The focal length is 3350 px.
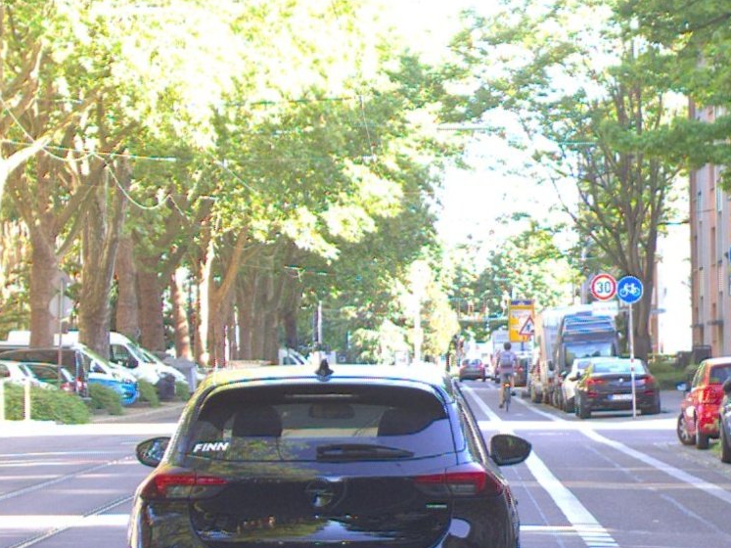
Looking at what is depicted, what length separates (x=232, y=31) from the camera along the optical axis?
77.3 metres

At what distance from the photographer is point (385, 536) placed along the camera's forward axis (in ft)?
44.9

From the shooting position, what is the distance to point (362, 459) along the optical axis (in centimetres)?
1375

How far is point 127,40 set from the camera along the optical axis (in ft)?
248

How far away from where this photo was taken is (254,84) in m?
78.0

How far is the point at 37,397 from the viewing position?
7558 centimetres

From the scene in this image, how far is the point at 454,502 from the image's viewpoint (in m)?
13.7
